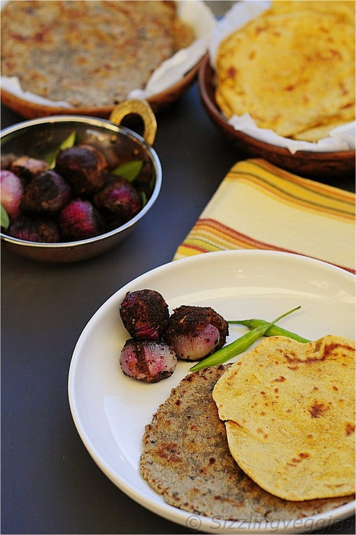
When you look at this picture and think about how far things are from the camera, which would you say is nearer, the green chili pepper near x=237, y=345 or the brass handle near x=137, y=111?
the green chili pepper
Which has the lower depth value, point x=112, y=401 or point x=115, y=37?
point x=112, y=401
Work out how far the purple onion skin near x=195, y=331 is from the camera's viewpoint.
approx. 50.9 centimeters
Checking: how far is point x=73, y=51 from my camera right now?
approx. 73.4 centimeters
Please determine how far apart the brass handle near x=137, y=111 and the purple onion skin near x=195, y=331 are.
approx. 21.0 centimeters
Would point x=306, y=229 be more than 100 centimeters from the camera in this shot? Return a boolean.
false
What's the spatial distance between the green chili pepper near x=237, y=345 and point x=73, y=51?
approx. 33.5 centimeters
